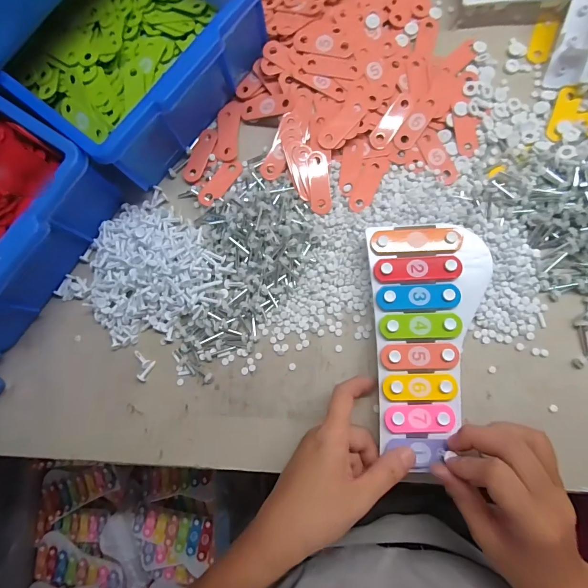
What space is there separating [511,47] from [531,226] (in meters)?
0.222

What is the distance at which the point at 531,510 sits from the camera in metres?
0.229

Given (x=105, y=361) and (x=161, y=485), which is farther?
(x=161, y=485)

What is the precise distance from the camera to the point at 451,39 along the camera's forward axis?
1.312 feet

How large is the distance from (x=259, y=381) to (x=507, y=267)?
0.279 metres

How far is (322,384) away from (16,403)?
13.37 inches

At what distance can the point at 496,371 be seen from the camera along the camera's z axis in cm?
33.3

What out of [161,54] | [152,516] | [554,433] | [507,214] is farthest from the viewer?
[152,516]

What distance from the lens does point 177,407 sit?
0.358m

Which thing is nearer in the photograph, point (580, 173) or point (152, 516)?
point (580, 173)

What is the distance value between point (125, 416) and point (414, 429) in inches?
11.51

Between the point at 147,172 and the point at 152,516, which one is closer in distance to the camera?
the point at 147,172

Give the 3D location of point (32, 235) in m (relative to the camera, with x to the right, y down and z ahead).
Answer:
(-0.239, -0.054, 0.310)

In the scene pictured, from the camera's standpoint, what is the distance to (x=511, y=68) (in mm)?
388

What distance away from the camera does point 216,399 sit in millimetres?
357

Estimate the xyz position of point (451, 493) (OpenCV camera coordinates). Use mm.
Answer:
(125, 158, 270)

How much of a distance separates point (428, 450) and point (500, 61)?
430 millimetres

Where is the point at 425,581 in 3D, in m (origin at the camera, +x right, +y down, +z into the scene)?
(0.115, 0.252, 0.299)

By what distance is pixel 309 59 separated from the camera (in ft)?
1.250

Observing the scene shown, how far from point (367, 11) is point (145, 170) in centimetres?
31.3

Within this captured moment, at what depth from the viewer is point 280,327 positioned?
363mm

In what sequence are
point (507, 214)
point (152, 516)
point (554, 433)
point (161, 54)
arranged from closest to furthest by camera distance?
point (554, 433), point (507, 214), point (161, 54), point (152, 516)

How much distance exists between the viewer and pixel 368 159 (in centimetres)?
38.1
